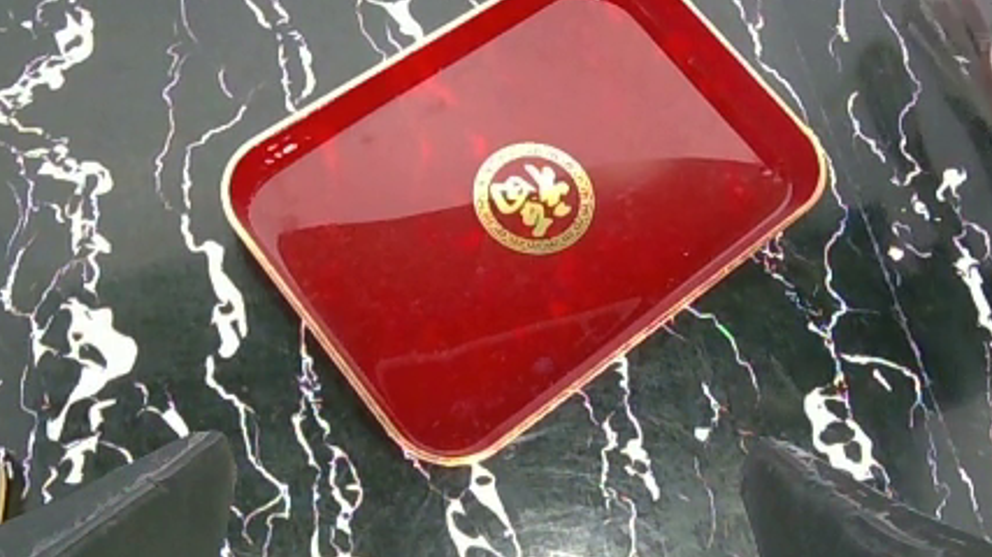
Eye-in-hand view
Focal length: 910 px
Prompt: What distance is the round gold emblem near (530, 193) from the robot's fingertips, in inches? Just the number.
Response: 10.9

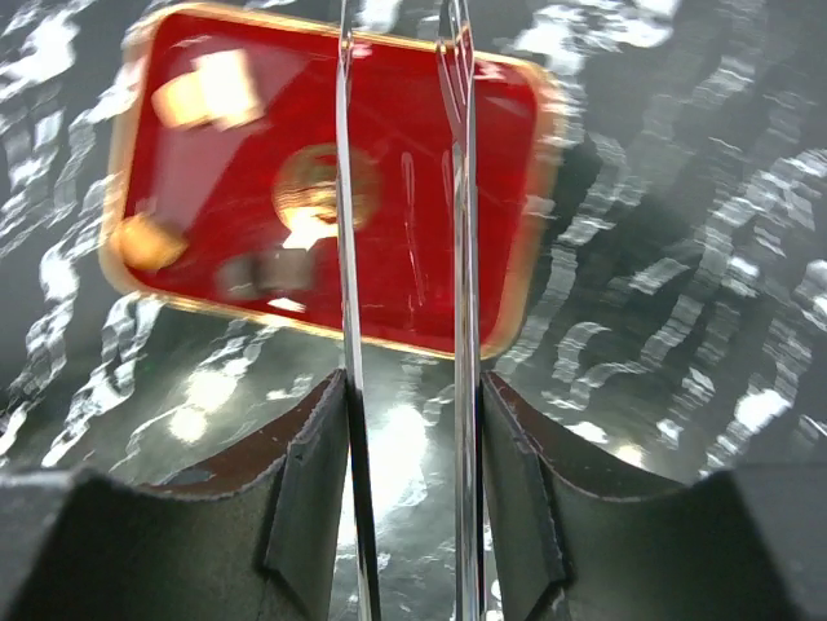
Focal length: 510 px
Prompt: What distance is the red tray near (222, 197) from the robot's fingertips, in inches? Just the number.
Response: 8.4

